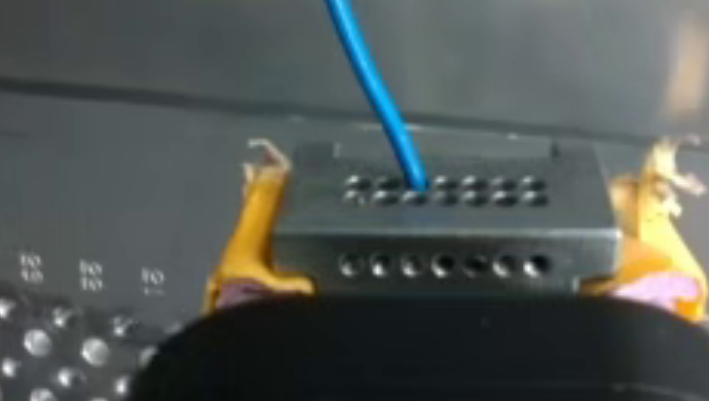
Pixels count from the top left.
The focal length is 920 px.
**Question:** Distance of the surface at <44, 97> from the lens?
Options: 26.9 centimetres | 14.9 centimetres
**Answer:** 26.9 centimetres

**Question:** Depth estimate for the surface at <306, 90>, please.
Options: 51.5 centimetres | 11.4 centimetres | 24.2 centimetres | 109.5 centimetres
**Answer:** 24.2 centimetres

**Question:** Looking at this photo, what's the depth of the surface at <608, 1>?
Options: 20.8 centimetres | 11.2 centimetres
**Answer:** 20.8 centimetres

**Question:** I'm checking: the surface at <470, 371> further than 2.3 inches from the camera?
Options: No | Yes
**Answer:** Yes

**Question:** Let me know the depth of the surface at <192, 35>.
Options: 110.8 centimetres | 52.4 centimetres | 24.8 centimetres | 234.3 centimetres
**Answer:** 24.8 centimetres

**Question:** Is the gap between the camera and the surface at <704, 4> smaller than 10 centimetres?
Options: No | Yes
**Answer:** No

